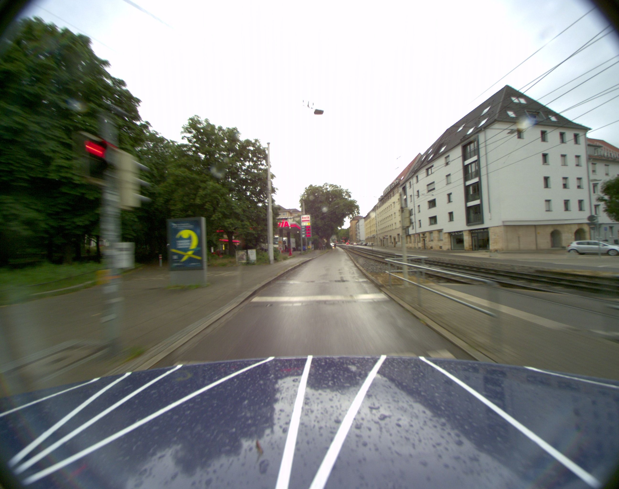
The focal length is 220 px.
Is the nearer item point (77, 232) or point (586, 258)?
point (77, 232)

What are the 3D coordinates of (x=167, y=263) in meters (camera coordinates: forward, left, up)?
(8.06, 5.31, -0.60)

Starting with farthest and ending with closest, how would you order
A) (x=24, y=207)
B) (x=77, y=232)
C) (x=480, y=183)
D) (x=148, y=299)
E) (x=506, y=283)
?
(x=480, y=183) → (x=77, y=232) → (x=24, y=207) → (x=506, y=283) → (x=148, y=299)

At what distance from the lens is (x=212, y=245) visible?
29.2m

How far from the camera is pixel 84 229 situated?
51.6ft

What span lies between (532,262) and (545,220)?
1585cm

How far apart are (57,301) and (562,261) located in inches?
1244

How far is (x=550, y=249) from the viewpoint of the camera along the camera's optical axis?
29377mm

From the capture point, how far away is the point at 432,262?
66.1ft

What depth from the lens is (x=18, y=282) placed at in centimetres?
834

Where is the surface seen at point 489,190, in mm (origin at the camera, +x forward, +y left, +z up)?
(28333, -23315, 7347)

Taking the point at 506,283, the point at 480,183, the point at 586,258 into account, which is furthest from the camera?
the point at 480,183

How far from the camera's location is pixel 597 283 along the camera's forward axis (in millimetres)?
8226

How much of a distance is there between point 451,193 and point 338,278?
33679mm

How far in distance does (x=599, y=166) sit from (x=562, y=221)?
11.6m

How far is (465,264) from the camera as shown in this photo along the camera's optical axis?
17.0 metres

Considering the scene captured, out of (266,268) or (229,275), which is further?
(266,268)

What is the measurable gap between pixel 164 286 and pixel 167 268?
1.35 meters

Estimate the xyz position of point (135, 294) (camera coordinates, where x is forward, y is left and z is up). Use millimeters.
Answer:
(7759, 6260, -1687)

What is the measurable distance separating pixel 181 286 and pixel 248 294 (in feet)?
9.68

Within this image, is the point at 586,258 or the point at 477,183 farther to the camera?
the point at 477,183

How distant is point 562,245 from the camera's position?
29356 mm

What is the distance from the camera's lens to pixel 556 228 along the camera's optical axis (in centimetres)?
2921
